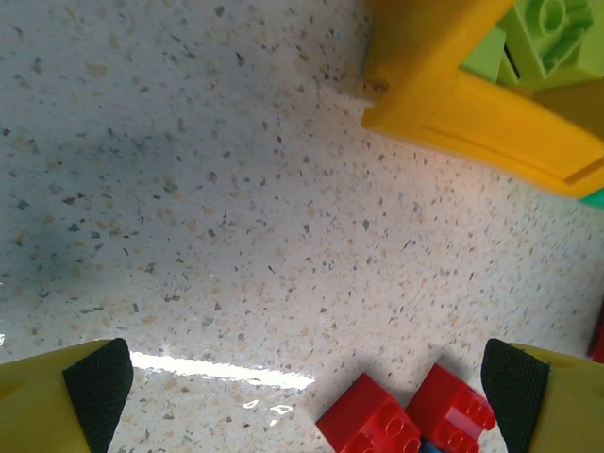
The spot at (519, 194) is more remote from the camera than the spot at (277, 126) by 6.2 cm.
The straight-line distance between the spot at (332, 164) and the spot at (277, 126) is 2.7 cm.
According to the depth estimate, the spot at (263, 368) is 14.5 cm from the camera.
